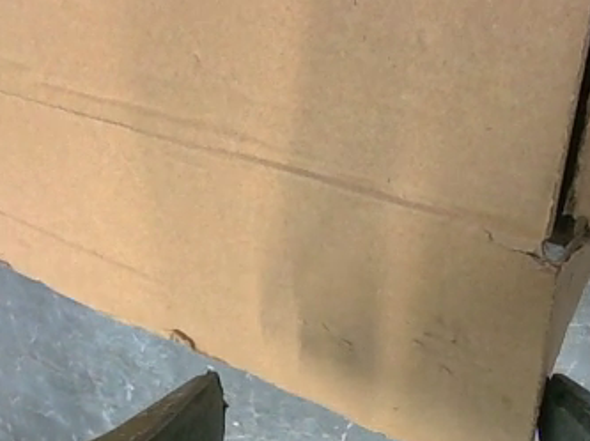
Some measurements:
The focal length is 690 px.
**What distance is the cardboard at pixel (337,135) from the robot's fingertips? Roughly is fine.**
6 centimetres

